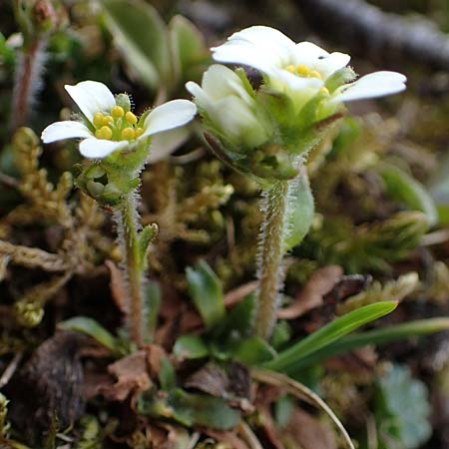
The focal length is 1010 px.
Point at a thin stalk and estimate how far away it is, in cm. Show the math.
Position in the image: (271, 254)
Endpoints: (265, 338), (279, 181)
Apparent size = √((279 − 265)² + (338 − 181)²) = 158 px
True size ≈ 1.1 cm
Distance = focal length × true size / apparent size = 1010 × 1.1 / 158 = 7.0 cm
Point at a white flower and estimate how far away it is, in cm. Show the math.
Position in the image: (301, 66)
Endpoints: (214, 48), (401, 90)
Apparent size = √((401 − 214)² + (90 − 48)²) = 192 px
True size ≈ 1.2 cm
Distance = focal length × true size / apparent size = 1010 × 1.2 / 192 = 6.3 cm
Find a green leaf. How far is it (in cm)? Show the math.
Position in the image: (329, 334)
Endpoints: (265, 367), (395, 301)
Apparent size = √((395 − 265)² + (367 − 301)²) = 146 px
True size ≈ 1.0 cm
Distance = focal length × true size / apparent size = 1010 × 1.0 / 146 = 6.9 cm
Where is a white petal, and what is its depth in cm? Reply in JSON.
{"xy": [265, 41], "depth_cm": 6.4}
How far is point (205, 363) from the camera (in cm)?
7.7
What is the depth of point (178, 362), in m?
0.08
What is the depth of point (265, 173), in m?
0.06
